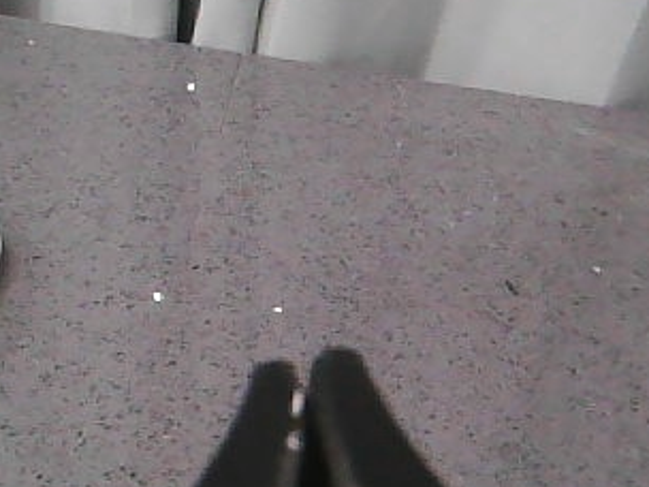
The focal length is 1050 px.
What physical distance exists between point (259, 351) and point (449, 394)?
0.089m

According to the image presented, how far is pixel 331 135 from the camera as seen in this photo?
627 millimetres

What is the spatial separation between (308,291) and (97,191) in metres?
0.129

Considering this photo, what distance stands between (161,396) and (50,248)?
108 millimetres

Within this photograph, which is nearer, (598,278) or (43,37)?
(598,278)

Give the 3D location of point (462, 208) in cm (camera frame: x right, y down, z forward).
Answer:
(7.7, -2.0, 59.2)

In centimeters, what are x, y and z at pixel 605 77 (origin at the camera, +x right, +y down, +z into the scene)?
(18.3, -10.8, 68.6)

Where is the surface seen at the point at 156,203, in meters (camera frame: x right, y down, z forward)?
(-0.089, -0.021, 0.558)

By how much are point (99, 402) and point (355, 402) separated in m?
0.371

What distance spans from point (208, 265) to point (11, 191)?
0.376 feet

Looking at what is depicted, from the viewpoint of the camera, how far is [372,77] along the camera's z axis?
68.4 cm

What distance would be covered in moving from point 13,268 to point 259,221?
12.9 cm

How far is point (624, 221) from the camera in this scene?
23.82 inches

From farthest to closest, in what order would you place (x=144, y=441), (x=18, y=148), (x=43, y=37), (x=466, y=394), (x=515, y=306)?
(x=43, y=37), (x=18, y=148), (x=515, y=306), (x=466, y=394), (x=144, y=441)

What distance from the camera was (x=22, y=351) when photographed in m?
0.470

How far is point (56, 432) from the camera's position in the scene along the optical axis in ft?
1.446

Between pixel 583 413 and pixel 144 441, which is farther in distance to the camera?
pixel 583 413

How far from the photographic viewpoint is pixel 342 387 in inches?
4.14

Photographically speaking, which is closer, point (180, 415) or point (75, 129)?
point (180, 415)

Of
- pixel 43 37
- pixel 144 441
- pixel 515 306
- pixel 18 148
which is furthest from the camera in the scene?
pixel 43 37

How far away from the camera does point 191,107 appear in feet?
2.059

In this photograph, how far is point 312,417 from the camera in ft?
0.322

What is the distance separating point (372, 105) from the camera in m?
0.657
